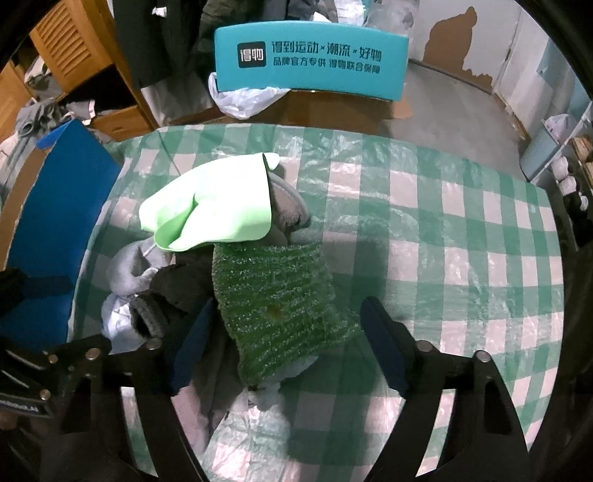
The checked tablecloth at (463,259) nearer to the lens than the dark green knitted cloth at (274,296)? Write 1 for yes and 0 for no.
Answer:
0
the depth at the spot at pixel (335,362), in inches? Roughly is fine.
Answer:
6 inches.
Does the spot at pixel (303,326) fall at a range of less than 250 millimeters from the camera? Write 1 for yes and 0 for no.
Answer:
1
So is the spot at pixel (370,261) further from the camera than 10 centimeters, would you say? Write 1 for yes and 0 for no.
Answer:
1
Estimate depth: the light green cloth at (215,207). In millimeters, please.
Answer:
145 millimeters.
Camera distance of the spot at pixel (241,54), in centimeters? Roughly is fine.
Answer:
30 centimeters.
